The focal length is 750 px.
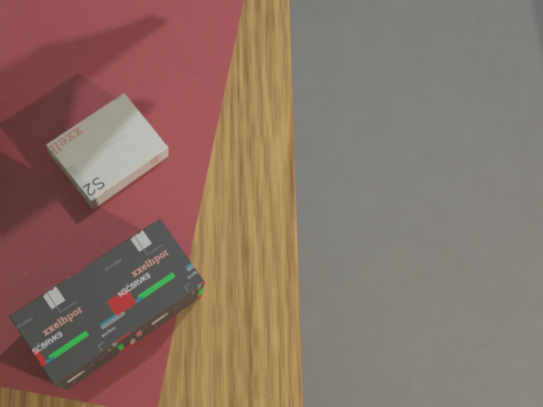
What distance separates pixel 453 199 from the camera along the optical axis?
1479mm

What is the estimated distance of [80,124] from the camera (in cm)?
68.4

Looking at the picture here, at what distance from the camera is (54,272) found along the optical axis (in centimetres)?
67.1

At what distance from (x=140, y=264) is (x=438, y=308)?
924 millimetres

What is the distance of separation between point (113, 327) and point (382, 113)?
102.6cm

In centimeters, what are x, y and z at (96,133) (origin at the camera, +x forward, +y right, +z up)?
(68.4, -15.9, 6.3)

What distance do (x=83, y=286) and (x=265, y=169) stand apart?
216 millimetres

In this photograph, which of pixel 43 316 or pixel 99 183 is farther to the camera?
pixel 99 183

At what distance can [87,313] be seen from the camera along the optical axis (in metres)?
0.586

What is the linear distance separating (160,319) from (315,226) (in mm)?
817

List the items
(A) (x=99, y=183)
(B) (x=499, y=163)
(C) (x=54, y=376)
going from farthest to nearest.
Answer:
1. (B) (x=499, y=163)
2. (A) (x=99, y=183)
3. (C) (x=54, y=376)

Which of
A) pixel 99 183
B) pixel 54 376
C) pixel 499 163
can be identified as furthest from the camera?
pixel 499 163

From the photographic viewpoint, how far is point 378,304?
140.1cm

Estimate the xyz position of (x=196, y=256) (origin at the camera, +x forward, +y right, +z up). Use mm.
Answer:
(691, -69, -48)

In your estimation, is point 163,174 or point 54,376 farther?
point 163,174

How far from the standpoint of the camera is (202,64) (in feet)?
2.444

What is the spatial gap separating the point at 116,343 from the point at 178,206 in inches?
6.28

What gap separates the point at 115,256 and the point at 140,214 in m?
0.099

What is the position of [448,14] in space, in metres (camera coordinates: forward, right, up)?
(1.596, 0.375, 0.400)

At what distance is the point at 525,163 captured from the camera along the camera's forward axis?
1.522m

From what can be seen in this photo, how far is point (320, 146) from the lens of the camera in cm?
147.5

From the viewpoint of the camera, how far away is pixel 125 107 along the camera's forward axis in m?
0.695
